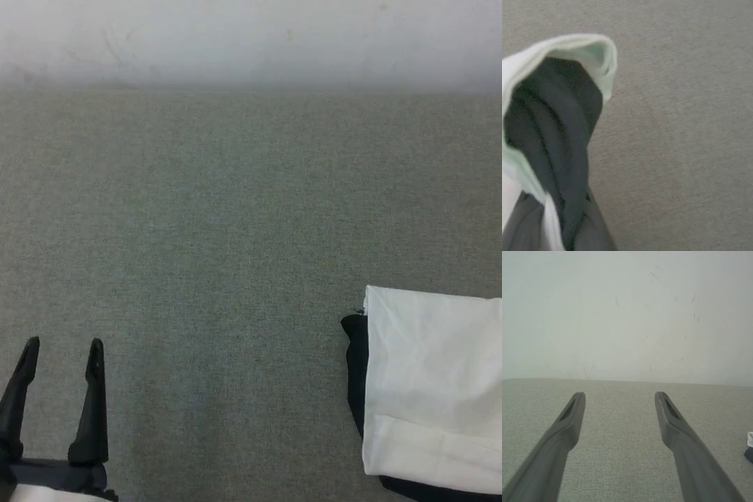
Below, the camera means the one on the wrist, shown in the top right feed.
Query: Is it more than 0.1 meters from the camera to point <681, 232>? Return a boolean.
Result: True
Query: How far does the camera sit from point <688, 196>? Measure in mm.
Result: 192 millimeters
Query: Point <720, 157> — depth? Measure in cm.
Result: 20.8 centimeters
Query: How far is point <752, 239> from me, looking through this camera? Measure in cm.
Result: 18.5 centimeters
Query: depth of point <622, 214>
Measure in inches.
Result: 7.0 inches
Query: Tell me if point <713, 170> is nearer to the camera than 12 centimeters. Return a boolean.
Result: False
